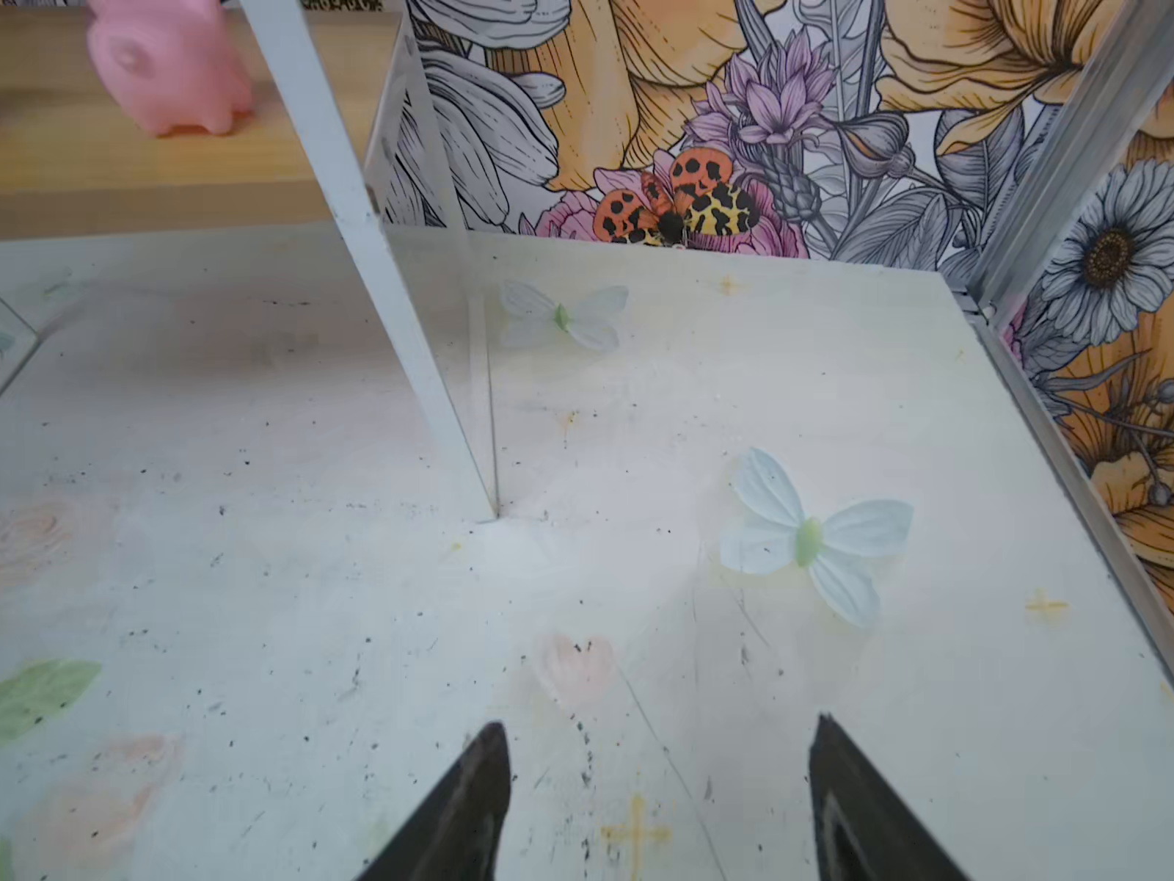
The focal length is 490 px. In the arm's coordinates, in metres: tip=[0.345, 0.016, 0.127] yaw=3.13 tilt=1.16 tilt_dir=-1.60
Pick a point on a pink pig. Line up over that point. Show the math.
Pink pig: at (166, 59)
Spot straight below the gripper: (638, 829)
Gap right in the picture ≈ -0.137 m
Gap up in the picture ≈ 0.147 m
Picture right, in the arm's axes = (cos(yaw), sin(yaw)) = (cos(3.13), sin(3.13)) = (-1.000, 0.012)
Picture up, in the arm's axes = (-sin(yaw), cos(yaw)) = (-0.012, -1.000)
Move = gap right × picture right + gap up × picture up = -0.137 × (-1.000, 0.012) + 0.147 × (-0.012, -1.000) = (0.135, -0.149) m
Goal = tip + move = (0.345, 0.016) + (0.135, -0.149) = (0.480, -0.133) m
Distance to move = √(0.135² + (-0.149)²) = 0.201 m
Lined up to begin with (within 0.02 m)? 0.201 ≥ 0.02, so no
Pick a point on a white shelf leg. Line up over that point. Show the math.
White shelf leg: at (362, 230)
Spot straight below the gripper: (638, 829)
Gap right in the picture ≈ -0.089 m
Gap up in the picture ≈ 0.127 m
Picture right, in the arm's axes = (cos(yaw), sin(yaw)) = (cos(3.13), sin(3.13)) = (-1.000, 0.012)
Picture up, in the arm's axes = (-sin(yaw), cos(yaw)) = (-0.012, -1.000)
Move = gap right × picture right + gap up × picture up = -0.089 × (-1.000, 0.012) + 0.127 × (-0.012, -1.000) = (0.087, -0.128) m
Goal = tip + move = (0.345, 0.016) + (0.087, -0.128) = (0.432, -0.112) m
Distance to move = √(0.087² + (-0.128)²) = 0.155 m
Lined up to begin with (within 0.02 m)? 0.155 ≥ 0.02, so no
